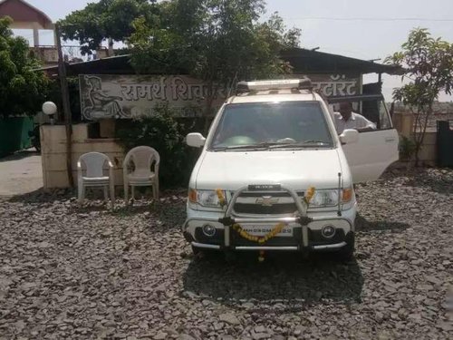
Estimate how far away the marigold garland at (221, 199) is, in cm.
490.6
